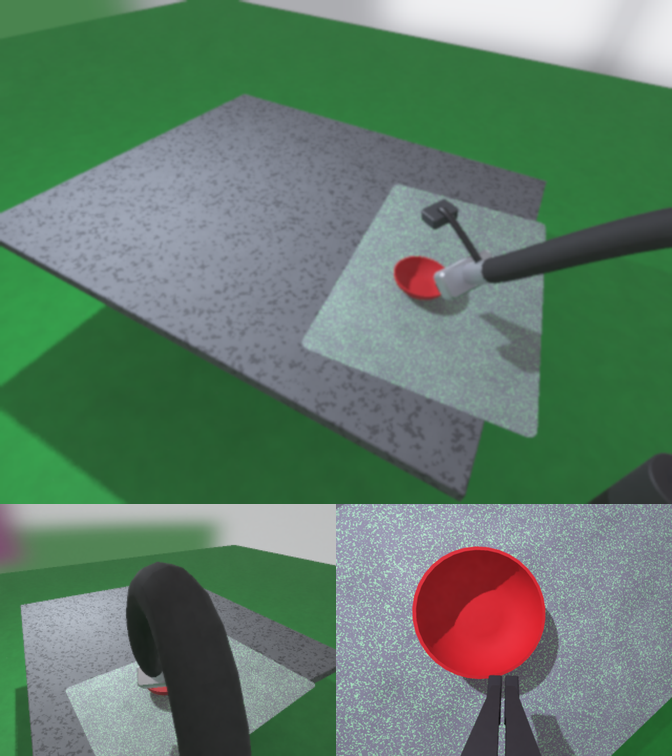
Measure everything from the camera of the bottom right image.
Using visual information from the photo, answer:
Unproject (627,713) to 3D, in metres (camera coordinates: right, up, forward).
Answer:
(0.169, -0.115, 0.227)

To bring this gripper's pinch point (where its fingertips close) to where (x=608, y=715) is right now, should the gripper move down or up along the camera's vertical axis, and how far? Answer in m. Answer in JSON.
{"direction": "down", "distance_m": 0.077}

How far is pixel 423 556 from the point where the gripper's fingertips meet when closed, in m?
0.152

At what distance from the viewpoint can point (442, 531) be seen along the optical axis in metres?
0.178

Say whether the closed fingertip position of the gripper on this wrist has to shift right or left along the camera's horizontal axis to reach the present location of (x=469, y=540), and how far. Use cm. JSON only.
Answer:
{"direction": "left", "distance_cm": 3.8}

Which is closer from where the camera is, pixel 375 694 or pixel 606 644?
pixel 375 694

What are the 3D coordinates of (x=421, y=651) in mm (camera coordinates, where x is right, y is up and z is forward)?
(-89, -23, 179)

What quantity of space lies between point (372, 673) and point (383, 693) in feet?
0.076

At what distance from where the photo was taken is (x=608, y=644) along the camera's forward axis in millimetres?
218

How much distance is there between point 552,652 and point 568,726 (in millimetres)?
98

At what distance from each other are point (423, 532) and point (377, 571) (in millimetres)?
62

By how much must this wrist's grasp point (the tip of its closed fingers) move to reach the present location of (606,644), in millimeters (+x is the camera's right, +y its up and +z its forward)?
(134, 18, 92)

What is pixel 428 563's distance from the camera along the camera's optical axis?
0.579 feet

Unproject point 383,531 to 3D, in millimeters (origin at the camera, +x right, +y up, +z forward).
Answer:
(-122, 100, 168)

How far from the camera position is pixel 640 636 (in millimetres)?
225

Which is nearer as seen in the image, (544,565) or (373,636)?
(373,636)

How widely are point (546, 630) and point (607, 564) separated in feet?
0.387

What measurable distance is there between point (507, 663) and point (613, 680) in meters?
0.156

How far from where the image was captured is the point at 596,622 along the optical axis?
21.3 centimetres

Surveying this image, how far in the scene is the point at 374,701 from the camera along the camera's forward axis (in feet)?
0.569

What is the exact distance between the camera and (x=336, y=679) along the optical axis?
16.7cm

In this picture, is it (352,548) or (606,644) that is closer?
(352,548)

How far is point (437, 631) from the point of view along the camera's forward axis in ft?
0.545

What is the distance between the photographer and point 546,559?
0.651 ft

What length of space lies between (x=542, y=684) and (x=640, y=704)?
0.486 ft
